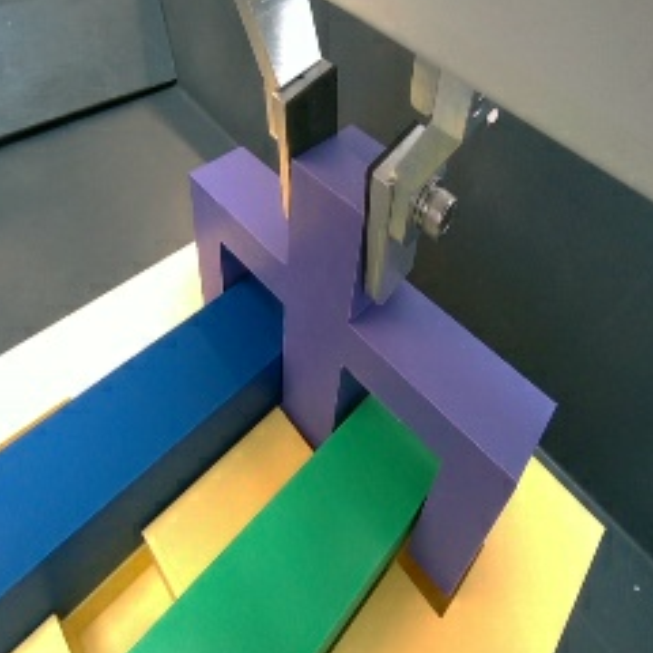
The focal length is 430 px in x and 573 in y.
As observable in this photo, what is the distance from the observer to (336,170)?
0.134 metres

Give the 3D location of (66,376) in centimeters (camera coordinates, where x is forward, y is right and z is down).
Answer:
(19.3, -12.0, 1.7)

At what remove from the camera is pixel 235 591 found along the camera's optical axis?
13.1cm

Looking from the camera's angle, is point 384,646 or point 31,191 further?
point 31,191

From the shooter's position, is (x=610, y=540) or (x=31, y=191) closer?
(x=610, y=540)

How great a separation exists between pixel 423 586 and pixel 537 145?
18.8 centimetres

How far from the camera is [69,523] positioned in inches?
5.34

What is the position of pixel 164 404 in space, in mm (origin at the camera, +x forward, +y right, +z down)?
(163, -62, 22)

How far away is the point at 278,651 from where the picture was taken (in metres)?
0.124

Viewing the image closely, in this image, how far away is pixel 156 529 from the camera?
6.44 inches

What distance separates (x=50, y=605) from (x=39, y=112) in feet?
1.166

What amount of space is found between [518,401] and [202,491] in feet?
0.403

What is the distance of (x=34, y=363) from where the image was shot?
0.638 ft

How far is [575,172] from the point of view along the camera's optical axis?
0.757ft

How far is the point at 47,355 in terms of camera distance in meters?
0.198

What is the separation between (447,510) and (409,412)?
0.030m

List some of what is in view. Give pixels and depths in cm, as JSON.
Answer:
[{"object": "green bar", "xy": [308, 564], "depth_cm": 13.8}, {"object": "blue bar", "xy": [104, 444], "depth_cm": 15.1}]

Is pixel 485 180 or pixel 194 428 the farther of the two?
pixel 485 180
